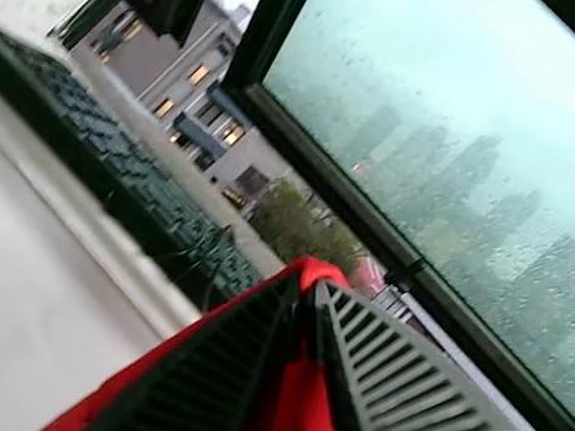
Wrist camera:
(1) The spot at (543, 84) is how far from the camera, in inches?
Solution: It's about 29.4 in away.
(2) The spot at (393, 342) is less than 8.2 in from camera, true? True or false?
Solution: True.
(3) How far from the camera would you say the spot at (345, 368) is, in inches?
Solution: Estimated at 3.8 in.
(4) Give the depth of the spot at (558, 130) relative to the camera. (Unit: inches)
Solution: Around 30.2 in.
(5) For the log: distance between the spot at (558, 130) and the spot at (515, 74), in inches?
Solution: My estimate is 3.9 in.
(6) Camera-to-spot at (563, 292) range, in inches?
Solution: Around 34.4 in.
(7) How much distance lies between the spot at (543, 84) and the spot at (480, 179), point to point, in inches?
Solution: I get 6.9 in.
